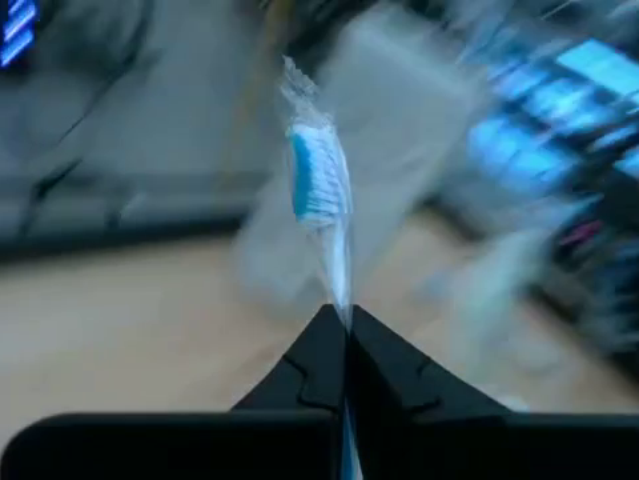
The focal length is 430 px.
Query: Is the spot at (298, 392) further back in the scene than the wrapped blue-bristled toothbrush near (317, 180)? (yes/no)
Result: No
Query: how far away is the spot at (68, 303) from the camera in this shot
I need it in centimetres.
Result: Its depth is about 26.0 cm.
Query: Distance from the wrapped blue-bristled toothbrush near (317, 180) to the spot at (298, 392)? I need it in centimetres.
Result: I get 6.4 cm.
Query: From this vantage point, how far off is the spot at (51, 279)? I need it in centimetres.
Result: The camera is 26.7 cm from the spot at (51, 279).
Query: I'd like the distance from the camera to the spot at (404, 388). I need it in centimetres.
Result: It's 6.5 cm away.
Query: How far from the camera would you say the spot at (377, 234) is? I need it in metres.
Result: Approximately 0.320 m.
